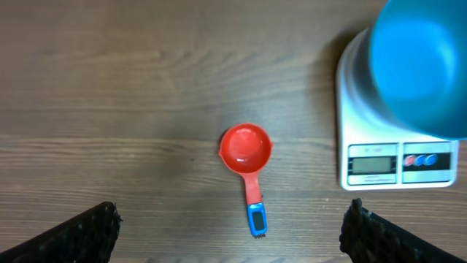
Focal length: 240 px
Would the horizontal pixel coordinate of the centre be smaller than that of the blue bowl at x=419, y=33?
Yes.
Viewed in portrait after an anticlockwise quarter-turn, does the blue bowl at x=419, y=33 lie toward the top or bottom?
Top.
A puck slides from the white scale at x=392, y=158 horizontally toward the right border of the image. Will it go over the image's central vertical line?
No.
